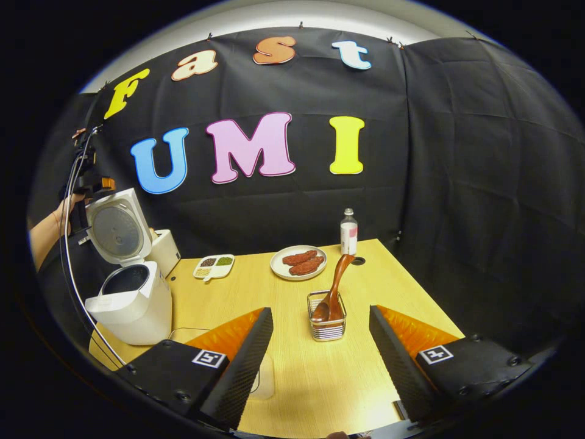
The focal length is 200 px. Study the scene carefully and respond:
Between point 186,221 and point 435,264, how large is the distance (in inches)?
47.77

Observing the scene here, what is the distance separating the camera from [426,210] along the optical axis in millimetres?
772

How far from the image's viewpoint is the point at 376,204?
34.95 inches

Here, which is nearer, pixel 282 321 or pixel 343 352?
pixel 343 352

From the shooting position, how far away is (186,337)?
1.162 ft

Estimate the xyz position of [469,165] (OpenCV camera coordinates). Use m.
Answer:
(0.714, -0.267, 0.525)

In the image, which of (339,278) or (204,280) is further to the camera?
(204,280)

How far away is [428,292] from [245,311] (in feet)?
2.933

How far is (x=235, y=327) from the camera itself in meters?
0.107

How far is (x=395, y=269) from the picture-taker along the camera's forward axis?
1.802 feet

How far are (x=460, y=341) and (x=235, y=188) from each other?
854mm

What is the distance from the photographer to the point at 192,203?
801 millimetres

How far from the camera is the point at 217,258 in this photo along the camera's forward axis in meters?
0.754

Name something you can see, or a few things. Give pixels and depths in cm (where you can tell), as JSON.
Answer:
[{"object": "small bottle", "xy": [348, 235], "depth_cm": 63.9}, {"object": "white box", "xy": [166, 250], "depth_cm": 68.3}, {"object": "cable", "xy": [71, 269]}, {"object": "wire chopstick holder", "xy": [328, 326]}, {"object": "wooden spoon", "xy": [337, 283], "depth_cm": 37.5}, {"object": "white rice cooker", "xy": [132, 302]}]

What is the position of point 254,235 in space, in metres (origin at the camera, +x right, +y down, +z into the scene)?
(-0.175, 0.079, 0.881)

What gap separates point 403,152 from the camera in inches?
31.93

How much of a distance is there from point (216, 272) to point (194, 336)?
0.313 meters

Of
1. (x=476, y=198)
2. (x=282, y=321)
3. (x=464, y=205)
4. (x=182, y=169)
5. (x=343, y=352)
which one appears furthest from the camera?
(x=182, y=169)
